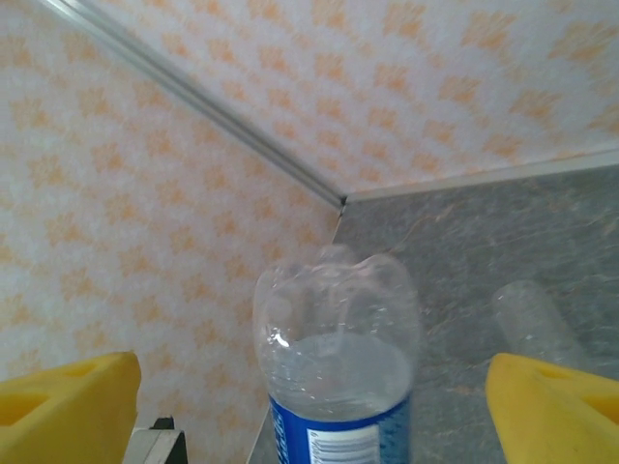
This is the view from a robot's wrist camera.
1. Next: point (x=541, y=257) or point (x=254, y=163), which is closer to the camera? Tell me briefly.
That's point (x=541, y=257).
2. Point (x=67, y=45) is how far from the camera? Tell me briefly.
Around 62.4 cm.
3. What's the straight distance from point (x=541, y=257) over to point (x=144, y=374)? Tell me briefly.
66.3 cm or so.
4. Distance of point (x=144, y=374) from the lens? Tell me briefly.
Around 67.2 cm.
5. What depth does the camera see point (x=124, y=259) at? Tell me briefly.
Around 66.2 cm.
6. the depth at point (x=434, y=137)? Tell me briefly.
Roughly 61.2 cm from the viewpoint.
7. What is the Euclidean distance between point (x=452, y=79) and point (x=254, y=163)? Tell me briefly.
approx 45.3 cm
8. How far are point (x=434, y=137) and point (x=67, y=45) from each other? Tell me briefly.
Around 62.7 cm.
